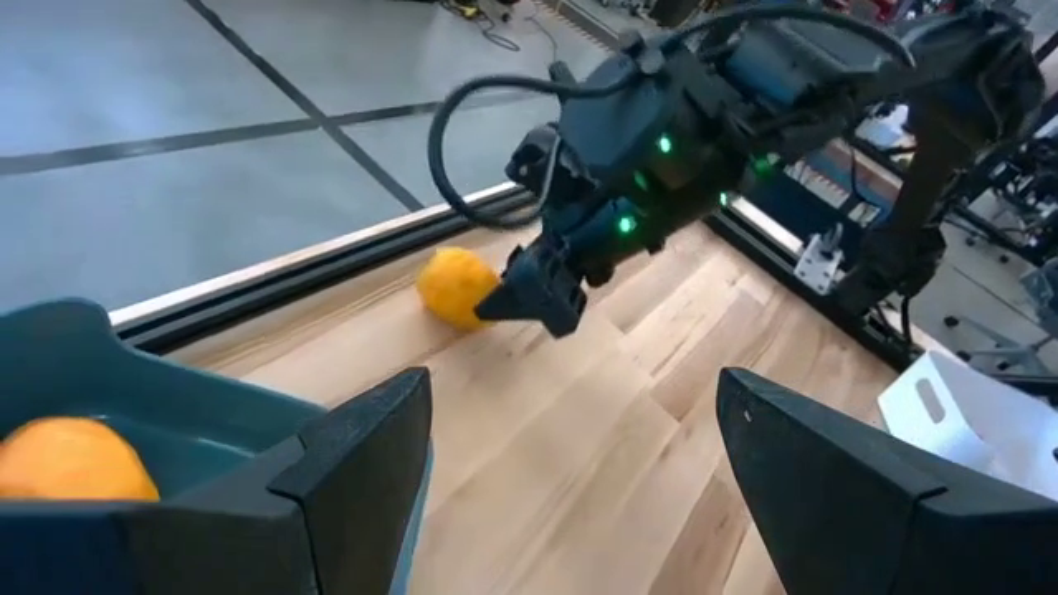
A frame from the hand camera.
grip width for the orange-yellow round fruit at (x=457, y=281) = 5.1 centimeters
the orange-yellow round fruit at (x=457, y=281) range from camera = 41.5 centimeters
